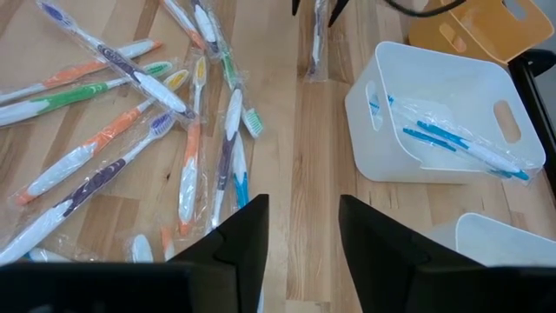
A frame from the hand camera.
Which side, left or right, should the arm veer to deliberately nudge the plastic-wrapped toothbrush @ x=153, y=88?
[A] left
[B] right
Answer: [A] left
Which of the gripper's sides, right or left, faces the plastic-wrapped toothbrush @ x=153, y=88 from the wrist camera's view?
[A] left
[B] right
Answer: [A] left
